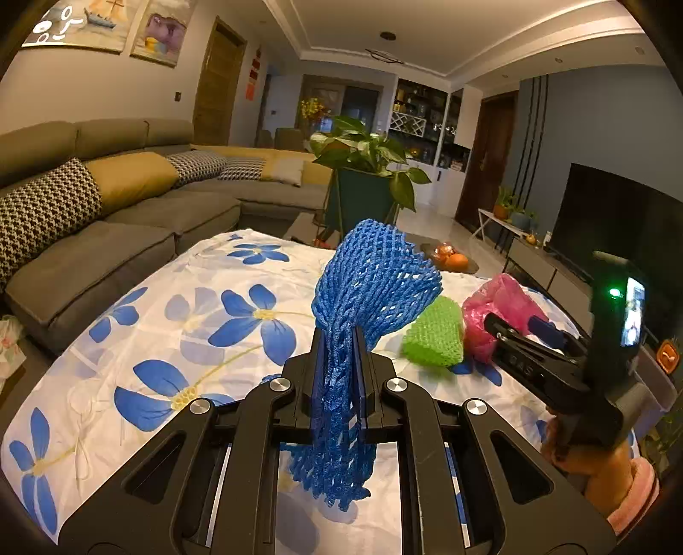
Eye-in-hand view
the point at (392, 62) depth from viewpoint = 2708 millimeters
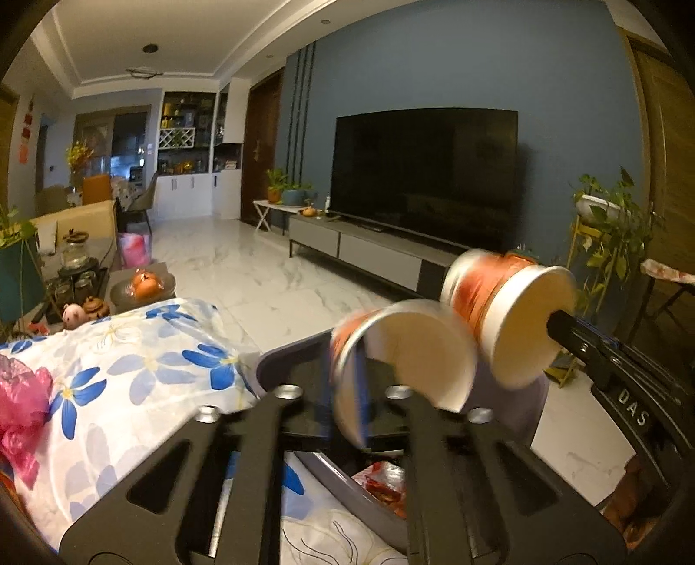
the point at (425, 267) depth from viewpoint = 1313 millimeters
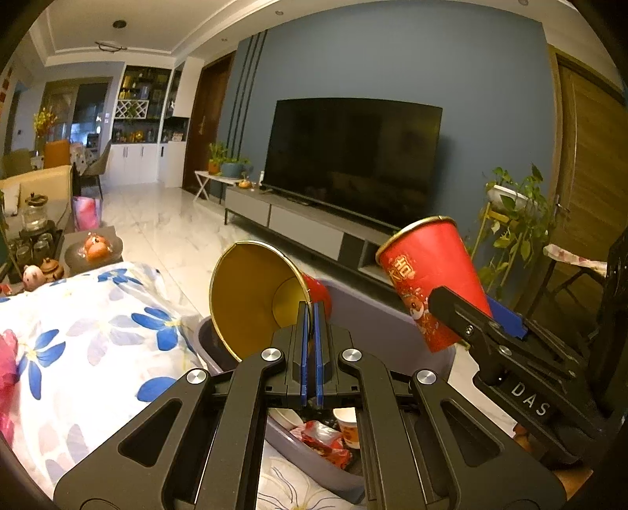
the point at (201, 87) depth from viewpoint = 2944 millimeters
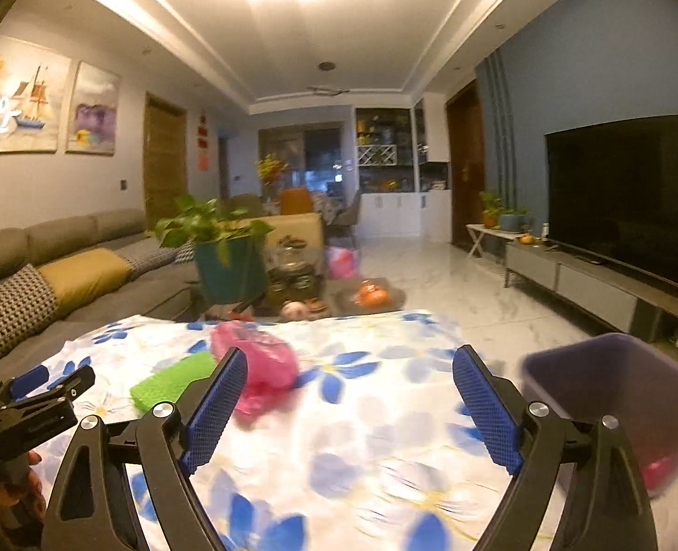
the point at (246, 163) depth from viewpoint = 4546 millimeters
